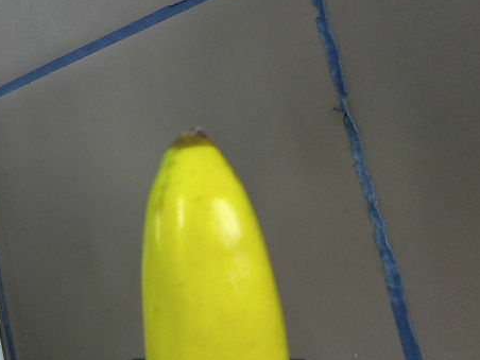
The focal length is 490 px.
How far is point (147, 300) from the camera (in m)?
0.131
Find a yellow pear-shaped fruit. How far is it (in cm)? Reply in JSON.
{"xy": [212, 314], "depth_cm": 12.1}
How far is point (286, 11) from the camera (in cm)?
33.4
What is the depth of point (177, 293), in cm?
12.4
